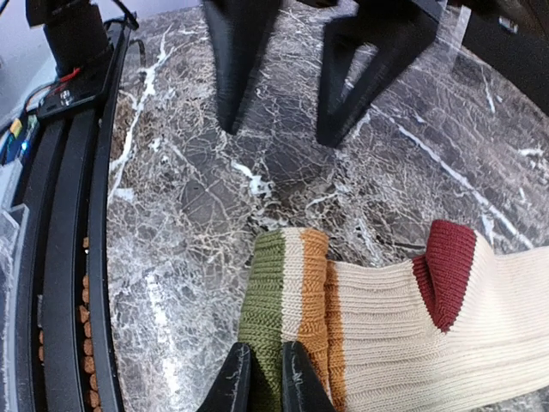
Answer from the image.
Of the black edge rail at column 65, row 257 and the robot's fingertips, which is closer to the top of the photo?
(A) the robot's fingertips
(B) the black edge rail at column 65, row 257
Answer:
(B)
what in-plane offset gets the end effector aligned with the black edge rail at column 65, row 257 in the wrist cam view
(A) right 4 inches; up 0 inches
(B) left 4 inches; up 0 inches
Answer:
(B)
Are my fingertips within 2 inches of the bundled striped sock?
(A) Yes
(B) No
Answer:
(B)
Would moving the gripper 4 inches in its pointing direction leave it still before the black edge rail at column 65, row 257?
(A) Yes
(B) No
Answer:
(B)
